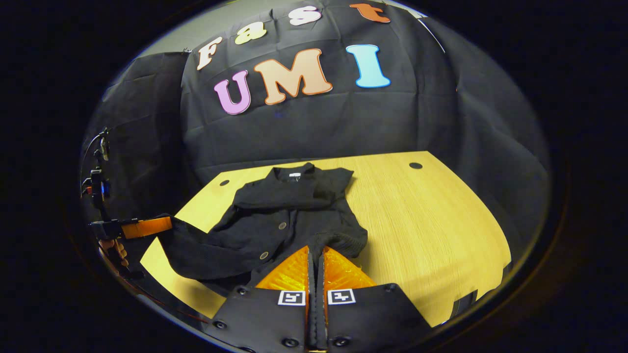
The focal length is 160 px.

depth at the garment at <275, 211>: 16.1 in
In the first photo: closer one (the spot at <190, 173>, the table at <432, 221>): the table at <432, 221>
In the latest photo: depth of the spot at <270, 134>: 31.7 in
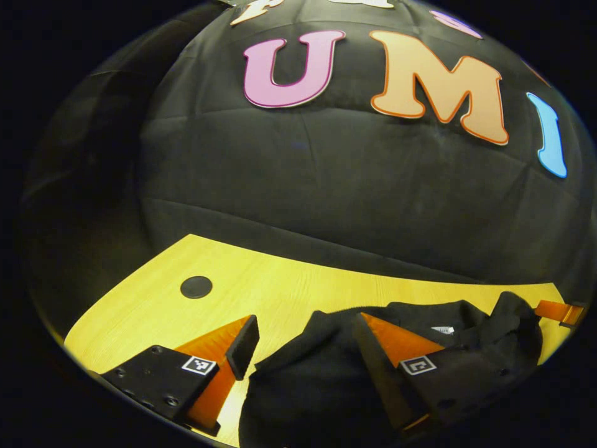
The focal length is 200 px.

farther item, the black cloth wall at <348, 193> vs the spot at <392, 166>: the black cloth wall at <348, 193>
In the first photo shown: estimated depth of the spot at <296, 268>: 4.2 in
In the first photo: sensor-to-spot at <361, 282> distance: 3.3 in
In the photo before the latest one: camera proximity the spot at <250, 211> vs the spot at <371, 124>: the spot at <250, 211>
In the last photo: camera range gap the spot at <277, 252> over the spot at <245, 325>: 16.0 in
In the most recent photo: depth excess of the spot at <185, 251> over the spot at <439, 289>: 2.3 in
